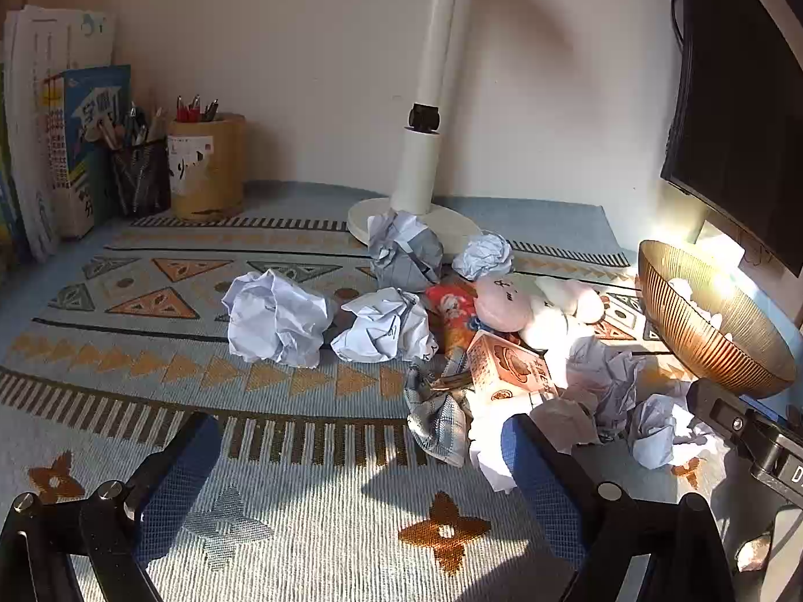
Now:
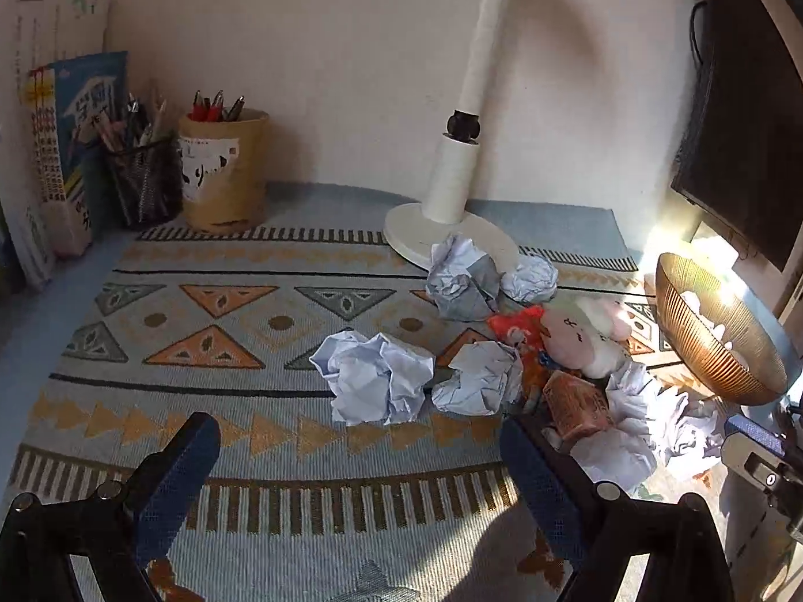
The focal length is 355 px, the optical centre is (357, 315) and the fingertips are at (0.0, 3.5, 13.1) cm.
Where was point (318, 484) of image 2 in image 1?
[209, 411]
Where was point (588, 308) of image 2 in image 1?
[550, 287]
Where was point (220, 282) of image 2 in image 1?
[186, 257]
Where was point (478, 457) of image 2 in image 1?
[380, 411]
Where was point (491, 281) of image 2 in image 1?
[431, 254]
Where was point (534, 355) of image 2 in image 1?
[465, 319]
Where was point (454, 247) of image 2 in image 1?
[397, 222]
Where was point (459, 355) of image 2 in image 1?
[356, 300]
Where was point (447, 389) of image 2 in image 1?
[343, 333]
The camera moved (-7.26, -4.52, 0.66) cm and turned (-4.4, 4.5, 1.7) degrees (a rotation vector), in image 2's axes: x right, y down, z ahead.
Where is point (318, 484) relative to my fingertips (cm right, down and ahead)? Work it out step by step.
Same point in image 1: (209, 411)
Lens distortion: too large to triangulate
Depth by eye ≈ 16.6 cm
Right of the camera ≈ -2.0 cm
Down from the camera ≈ 8.6 cm
From the fingertips = (right, down, depth) - fingertips = (-2.0, 8.6, 16.6) - (0.0, 3.5, 13.1) = (-2.0, 5.1, 3.5) cm
Would closing now pinch that exact spot? no
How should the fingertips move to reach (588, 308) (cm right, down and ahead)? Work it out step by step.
Same point in image 1: (550, 287)
Lens distortion: too large to triangulate
Depth by eye ≈ 27.9 cm
Right of the camera ≈ 21.5 cm
Down from the camera ≈ -0.7 cm
From the fingertips = (right, down, depth) - fingertips = (21.5, -0.7, 27.9) - (0.0, 3.5, 13.1) = (21.5, -4.2, 14.8) cm
Would closing now pinch that exact spot? no
